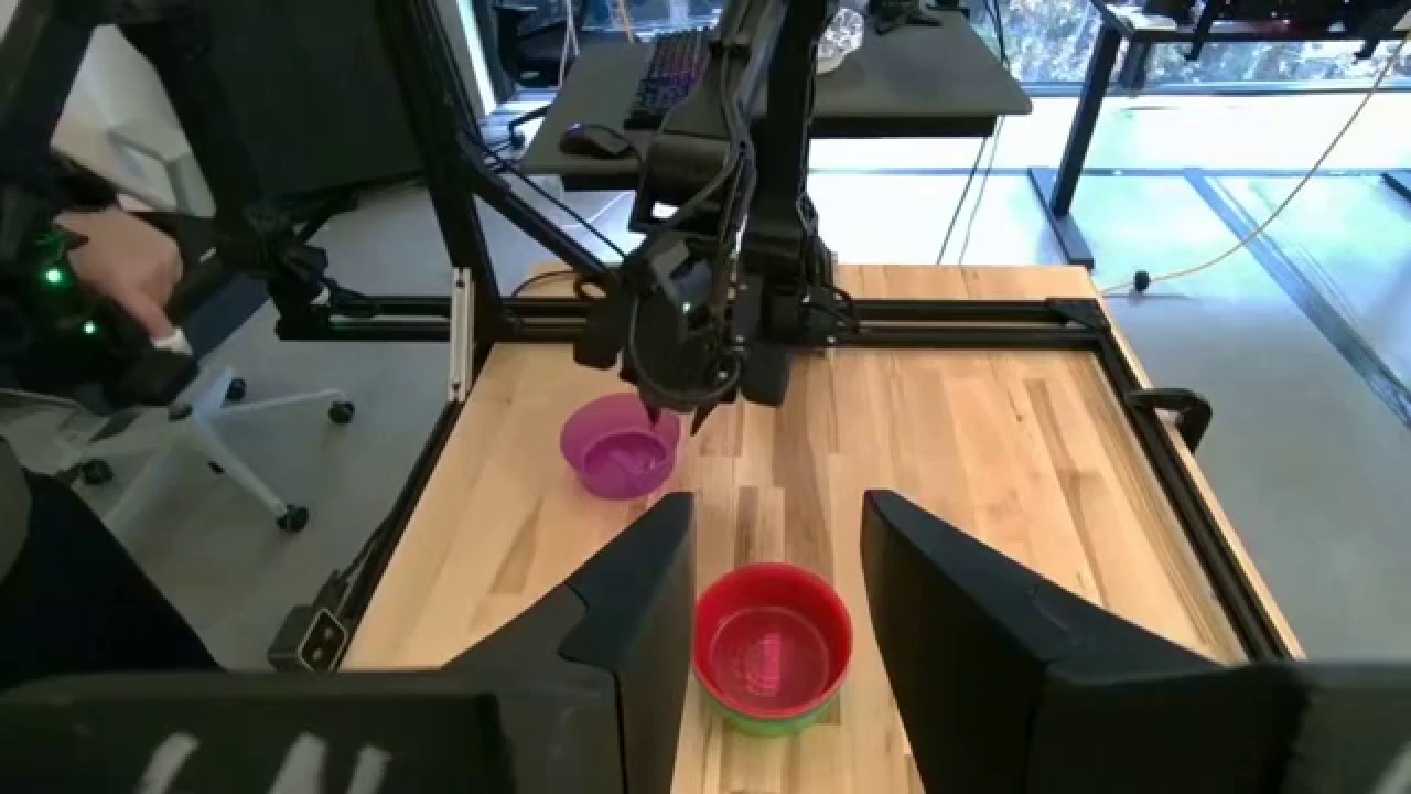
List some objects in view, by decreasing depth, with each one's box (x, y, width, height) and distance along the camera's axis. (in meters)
- black desk: [1030, 0, 339, 269], 2.877 m
- office chair: [60, 214, 295, 318], 1.556 m
- black desk: [520, 13, 512, 177], 1.162 m
- purple bowl: [560, 395, 121, 103], 0.753 m
- red bowl: [692, 562, 159, 164], 0.550 m
- green bowl: [703, 688, 135, 49], 0.500 m

